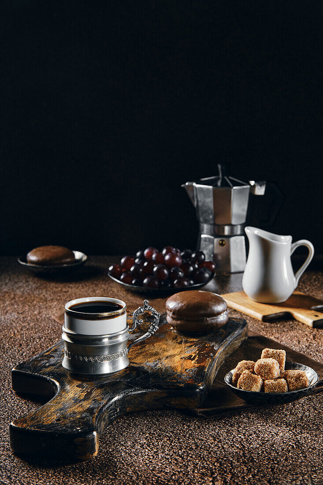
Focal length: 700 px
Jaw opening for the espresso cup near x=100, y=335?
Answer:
9.8 centimetres
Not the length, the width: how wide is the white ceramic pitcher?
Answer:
9.0 centimetres
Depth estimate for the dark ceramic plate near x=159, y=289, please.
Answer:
95.9 centimetres
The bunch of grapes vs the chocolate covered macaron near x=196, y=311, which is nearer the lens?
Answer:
the chocolate covered macaron
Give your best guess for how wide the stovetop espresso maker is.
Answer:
17.0 centimetres
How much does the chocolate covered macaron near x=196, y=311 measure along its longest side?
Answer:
6.7 centimetres
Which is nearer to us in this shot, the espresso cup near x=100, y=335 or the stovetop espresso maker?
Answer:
the espresso cup
